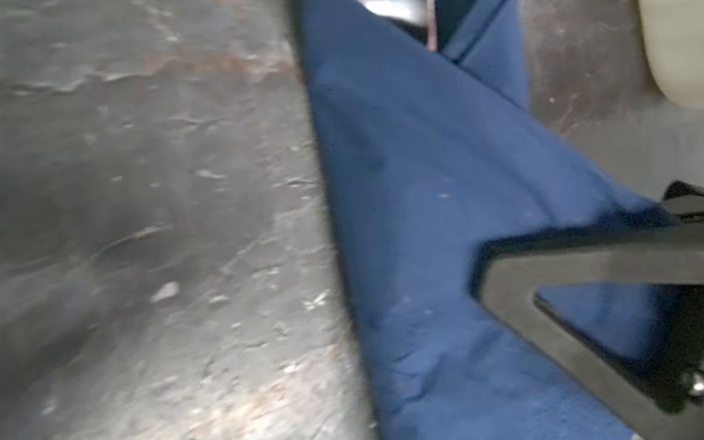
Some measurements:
Does the gap between the lens and the spot at pixel (331, 344) exceed 10 centimetres? -> Yep.
How far are the spot at pixel (582, 193) and the spot at pixel (165, 314) from each other? A rough figure will do. Answer in a sentence. -> A straight line from the spot at pixel (582, 193) to the spot at pixel (165, 314) would be 11 centimetres long.
Please report the distance between the lens and the spot at pixel (402, 58). A rough figure will do. Answer in a sentence. -> The estimated depth of the spot at pixel (402, 58) from the camera is 14 centimetres.
Estimate how far from the lens the spot at pixel (336, 58) is. A rough figure will do. Answer in a sentence. -> The spot at pixel (336, 58) has a depth from the camera of 14 centimetres.
